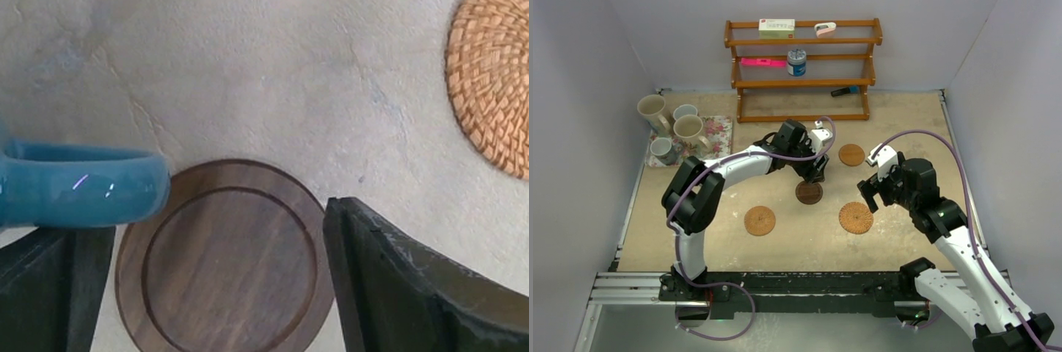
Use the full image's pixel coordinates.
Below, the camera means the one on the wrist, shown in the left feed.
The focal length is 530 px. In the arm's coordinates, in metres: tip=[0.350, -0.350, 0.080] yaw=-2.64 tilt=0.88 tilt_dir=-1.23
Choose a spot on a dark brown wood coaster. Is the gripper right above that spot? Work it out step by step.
Dark brown wood coaster: pixel (223, 288)
Going straight down, the gripper lands at: (198, 191)
Gap right in the picture ≈ 0.011 m
Gap up in the picture ≈ -0.039 m
Picture right, in the arm's axes = (cos(yaw), sin(yaw)) = (cos(-2.64), sin(-2.64)) = (-0.877, -0.481)
Picture up, in the arm's axes = (-sin(yaw), cos(yaw)) = (0.481, -0.877)
Move = gap right × picture right + gap up × picture up = 0.011 × (-0.877, -0.481) + (-0.039) × (0.481, -0.877) = (-0.028, 0.029) m
New position = tip + move = (0.350, -0.350) + (-0.028, 0.029) = (0.322, -0.321) m
Distance to move = √((-0.028)² + 0.029²) = 0.040 m
Lined up (within 0.02 m)? 0.040 ≥ 0.02, so no
